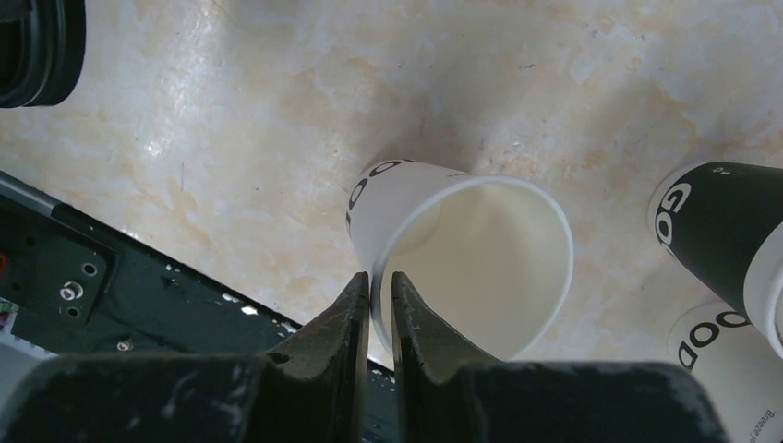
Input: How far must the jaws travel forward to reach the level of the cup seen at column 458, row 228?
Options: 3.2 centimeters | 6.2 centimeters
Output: 6.2 centimeters
